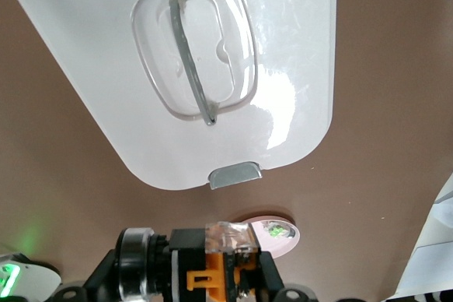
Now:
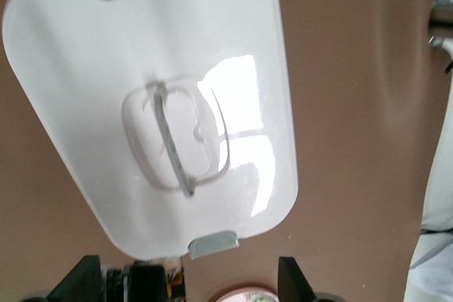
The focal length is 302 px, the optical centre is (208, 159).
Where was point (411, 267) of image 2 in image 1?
[436, 201]
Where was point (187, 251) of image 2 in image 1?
[207, 181]
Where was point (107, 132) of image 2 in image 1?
[117, 50]
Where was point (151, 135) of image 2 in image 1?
[167, 54]
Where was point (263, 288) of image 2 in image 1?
[281, 217]
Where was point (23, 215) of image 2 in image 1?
[41, 142]
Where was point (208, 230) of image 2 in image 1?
[230, 161]
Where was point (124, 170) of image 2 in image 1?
[139, 94]
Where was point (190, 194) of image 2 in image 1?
[212, 122]
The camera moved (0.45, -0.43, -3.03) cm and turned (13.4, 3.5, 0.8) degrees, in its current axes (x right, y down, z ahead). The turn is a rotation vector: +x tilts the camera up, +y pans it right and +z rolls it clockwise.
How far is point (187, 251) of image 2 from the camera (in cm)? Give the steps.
Match in image 1: (207, 181)
Lens distortion: small
With the camera's turn undone = (207, 181) rotated by (-13.4, -3.5, -0.8) degrees = (189, 255)
Disparity in y = 255 − 251 = 4 px, too small to triangulate
Depth ≈ 38.1 cm
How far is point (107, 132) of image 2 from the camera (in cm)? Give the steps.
Match in image 1: (117, 50)
Lens distortion: small
With the camera's turn undone = (117, 50) rotated by (-13.4, -3.5, -0.8) degrees = (101, 125)
Disparity in y = 125 − 132 = -7 px, too small to triangulate
Depth ≈ 29.3 cm
